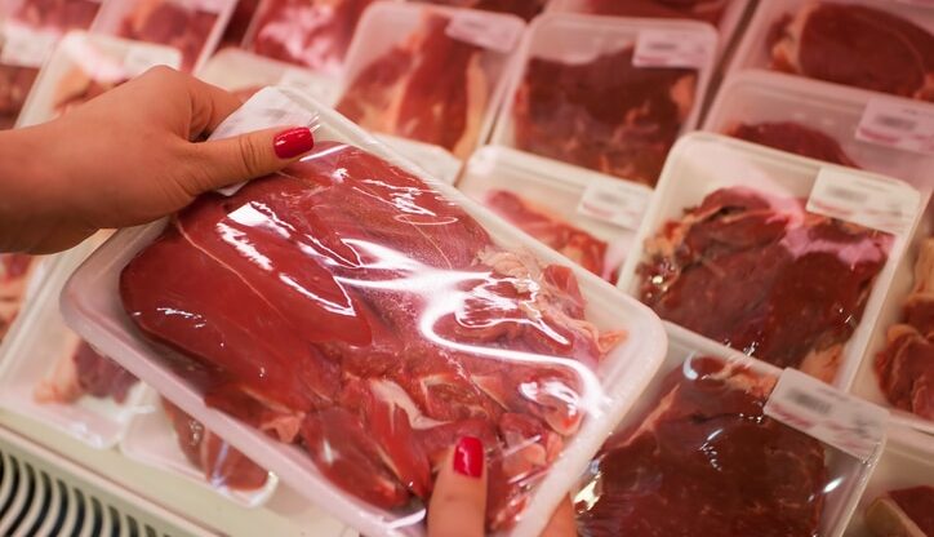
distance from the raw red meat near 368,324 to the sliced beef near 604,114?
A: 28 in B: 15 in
B

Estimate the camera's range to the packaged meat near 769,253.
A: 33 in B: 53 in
A

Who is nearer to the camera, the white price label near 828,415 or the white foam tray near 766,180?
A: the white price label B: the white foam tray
A

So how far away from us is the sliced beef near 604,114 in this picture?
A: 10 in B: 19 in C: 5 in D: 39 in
D

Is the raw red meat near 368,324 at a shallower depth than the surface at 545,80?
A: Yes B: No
A

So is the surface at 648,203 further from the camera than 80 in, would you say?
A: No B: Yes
A

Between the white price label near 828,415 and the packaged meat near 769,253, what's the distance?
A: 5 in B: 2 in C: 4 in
A

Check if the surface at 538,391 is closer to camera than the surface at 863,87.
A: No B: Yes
B

